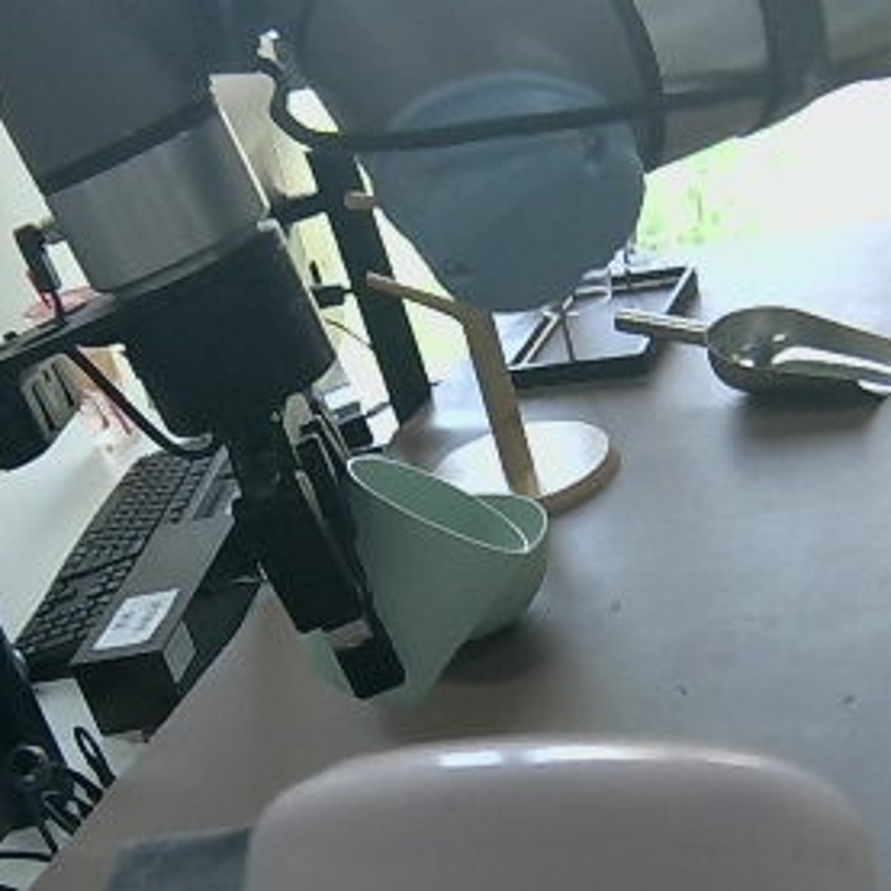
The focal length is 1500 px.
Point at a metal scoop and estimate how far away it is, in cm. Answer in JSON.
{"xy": [760, 349], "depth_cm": 120.9}
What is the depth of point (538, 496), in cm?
115.8
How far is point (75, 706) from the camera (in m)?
1.17
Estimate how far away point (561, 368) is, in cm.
139.6
